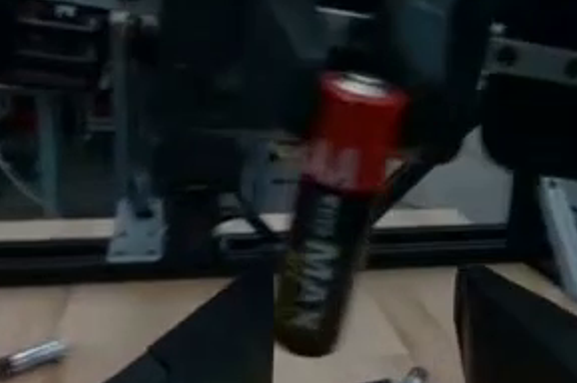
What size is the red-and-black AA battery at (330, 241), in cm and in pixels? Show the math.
Real size: about 4.7 cm
Endpoints: (305, 353), (367, 77)
Apparent size = sqrt((367 - 305)^2 + (353 - 77)^2) = 283 px
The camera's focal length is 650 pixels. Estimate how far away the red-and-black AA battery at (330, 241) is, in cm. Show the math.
Distance from the camera = focal length * real size / apparent size = 650 * 4.7 / 283 = 10.8 cm
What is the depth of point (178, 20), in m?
0.149
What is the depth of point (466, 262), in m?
0.706
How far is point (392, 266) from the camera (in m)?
0.688
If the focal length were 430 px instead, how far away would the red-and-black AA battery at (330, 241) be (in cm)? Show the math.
Distance from the camera = focal length * real size / apparent size = 430 * 4.7 / 283 = 7.1 cm
